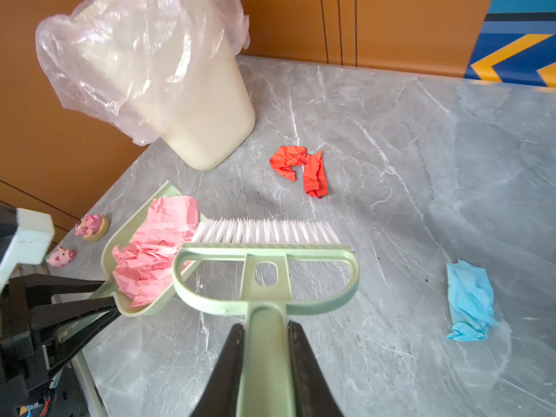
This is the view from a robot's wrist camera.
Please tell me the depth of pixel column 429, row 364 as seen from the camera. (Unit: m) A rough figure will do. Depth: 0.25 m.
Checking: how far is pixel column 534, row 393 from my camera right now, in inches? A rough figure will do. It's roughly 9 in from the lens.
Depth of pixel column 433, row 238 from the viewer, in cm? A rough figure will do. I'd estimate 31 cm.
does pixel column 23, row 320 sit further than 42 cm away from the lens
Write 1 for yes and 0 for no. 0
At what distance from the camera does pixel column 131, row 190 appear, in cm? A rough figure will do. Maybe 54 cm.
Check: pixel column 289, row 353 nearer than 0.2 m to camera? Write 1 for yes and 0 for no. 1
